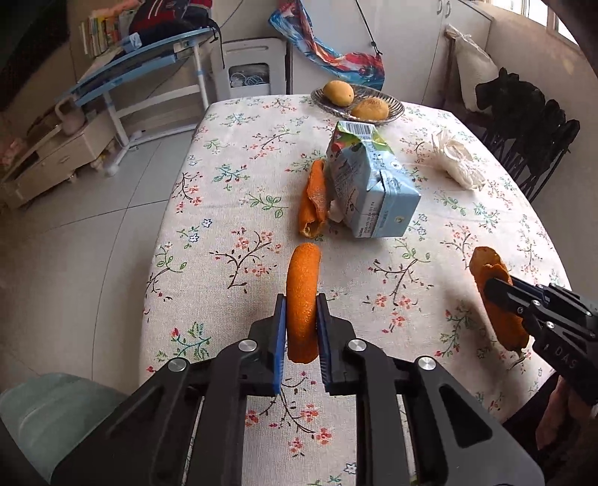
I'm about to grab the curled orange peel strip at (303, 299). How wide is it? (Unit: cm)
1.4
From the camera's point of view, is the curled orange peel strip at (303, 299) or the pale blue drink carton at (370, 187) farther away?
pale blue drink carton
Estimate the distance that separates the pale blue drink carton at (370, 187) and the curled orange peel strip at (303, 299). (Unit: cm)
8.2
